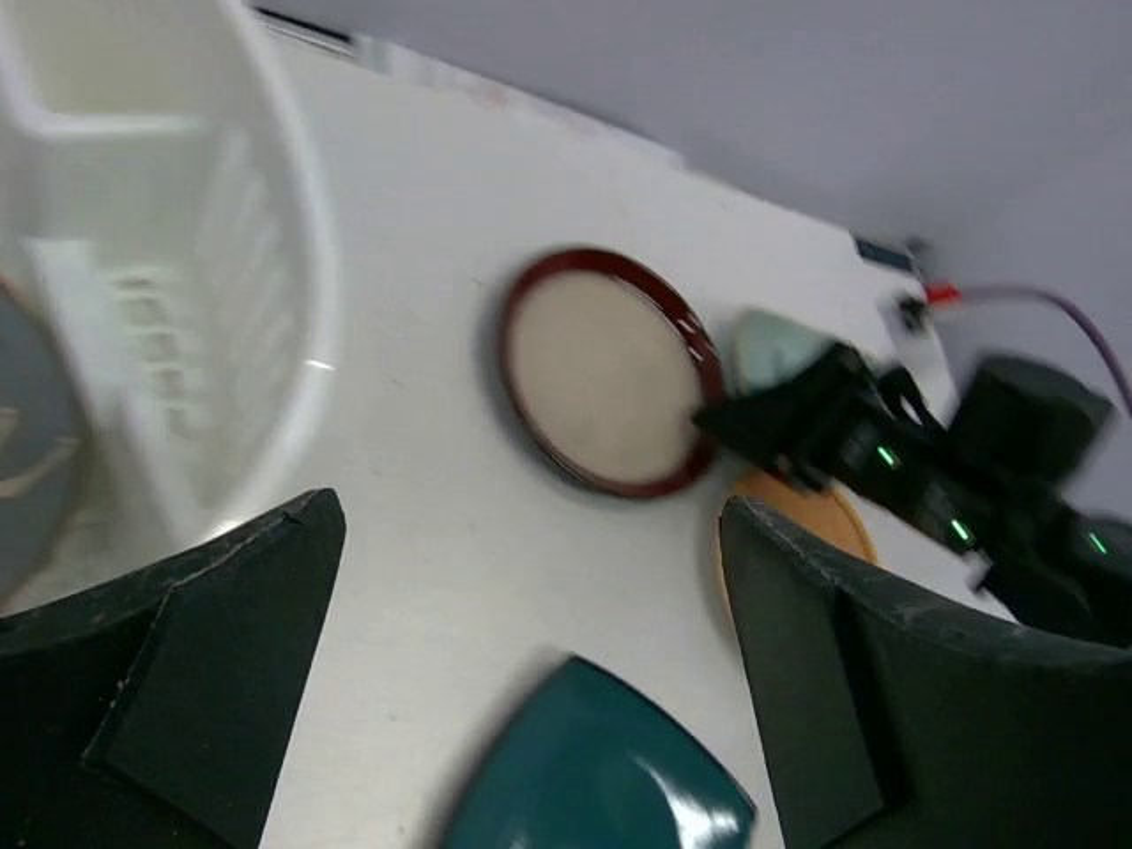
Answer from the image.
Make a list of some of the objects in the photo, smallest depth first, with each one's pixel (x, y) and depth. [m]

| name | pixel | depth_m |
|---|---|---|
| white plastic dish rack | [165, 209] | 0.350 |
| dark green plate | [588, 761] | 0.403 |

